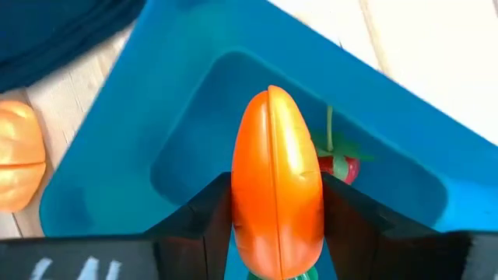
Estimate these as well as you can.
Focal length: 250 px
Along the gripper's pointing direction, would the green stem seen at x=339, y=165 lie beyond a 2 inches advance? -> nope
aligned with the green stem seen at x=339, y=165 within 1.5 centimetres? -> nope
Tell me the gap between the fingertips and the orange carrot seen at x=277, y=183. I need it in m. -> 0.029 metres
